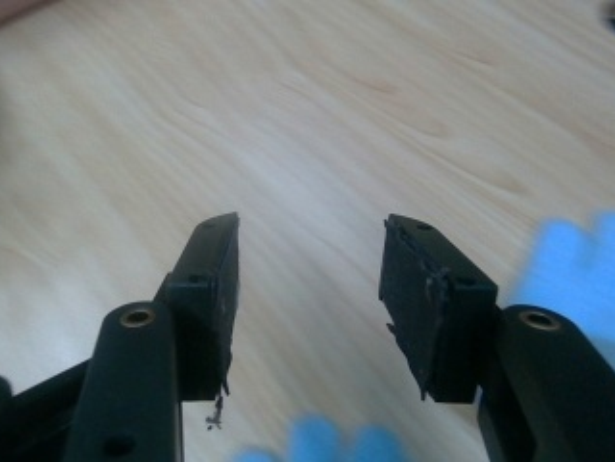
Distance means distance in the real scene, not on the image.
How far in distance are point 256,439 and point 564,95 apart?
0.254m

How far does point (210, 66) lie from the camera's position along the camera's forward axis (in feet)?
0.840

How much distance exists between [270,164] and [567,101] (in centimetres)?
17.9

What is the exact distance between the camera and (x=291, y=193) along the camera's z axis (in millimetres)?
220

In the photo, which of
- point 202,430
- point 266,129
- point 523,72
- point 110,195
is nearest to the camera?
point 202,430

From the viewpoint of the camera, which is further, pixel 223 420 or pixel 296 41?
pixel 296 41

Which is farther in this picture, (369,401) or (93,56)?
(93,56)

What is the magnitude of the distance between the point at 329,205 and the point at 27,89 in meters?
0.199

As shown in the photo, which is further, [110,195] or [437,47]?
[437,47]

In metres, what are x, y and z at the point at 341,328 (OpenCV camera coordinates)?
(0.015, 0.044, 0.190)

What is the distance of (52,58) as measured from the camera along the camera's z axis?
0.253m

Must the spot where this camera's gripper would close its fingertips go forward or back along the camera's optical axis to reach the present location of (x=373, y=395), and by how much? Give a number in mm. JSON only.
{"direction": "forward", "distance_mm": 66}

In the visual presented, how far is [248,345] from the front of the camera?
18.4 cm

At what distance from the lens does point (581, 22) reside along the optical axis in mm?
288

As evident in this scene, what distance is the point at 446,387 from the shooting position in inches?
3.13

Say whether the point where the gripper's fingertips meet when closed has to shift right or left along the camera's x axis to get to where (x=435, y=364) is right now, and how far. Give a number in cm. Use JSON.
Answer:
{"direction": "right", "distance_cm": 2.4}

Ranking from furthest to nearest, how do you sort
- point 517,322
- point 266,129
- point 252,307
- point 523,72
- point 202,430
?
point 523,72, point 266,129, point 252,307, point 202,430, point 517,322

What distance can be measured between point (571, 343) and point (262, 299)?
14.2cm

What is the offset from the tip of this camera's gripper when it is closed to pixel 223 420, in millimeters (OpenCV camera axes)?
(-33, 72, 58)

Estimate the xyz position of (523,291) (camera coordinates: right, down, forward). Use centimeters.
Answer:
(9.7, 2.7, 19.7)

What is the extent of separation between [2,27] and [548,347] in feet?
1.143

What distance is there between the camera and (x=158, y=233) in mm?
205

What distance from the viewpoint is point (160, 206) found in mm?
212

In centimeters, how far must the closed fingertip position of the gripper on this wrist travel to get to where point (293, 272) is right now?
8.9

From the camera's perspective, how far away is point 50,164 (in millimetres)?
219

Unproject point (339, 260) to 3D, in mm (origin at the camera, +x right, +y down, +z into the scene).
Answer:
(15, 14, 205)

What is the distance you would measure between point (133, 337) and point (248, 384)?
0.413ft
